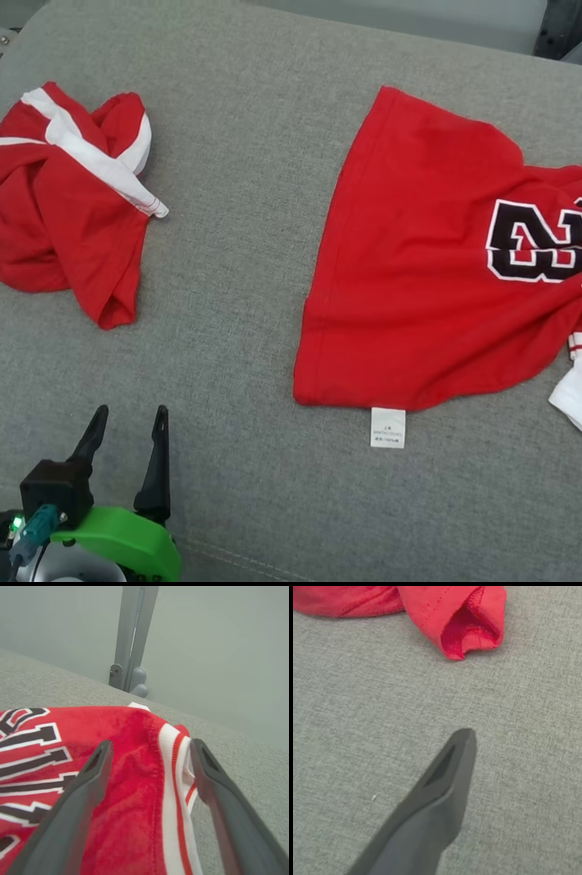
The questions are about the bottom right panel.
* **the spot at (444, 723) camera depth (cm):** 16.7
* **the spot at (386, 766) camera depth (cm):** 16.3
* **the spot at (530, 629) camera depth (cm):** 18.9
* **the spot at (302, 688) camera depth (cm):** 19.8
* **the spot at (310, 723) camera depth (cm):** 18.5
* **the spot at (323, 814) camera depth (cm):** 16.1
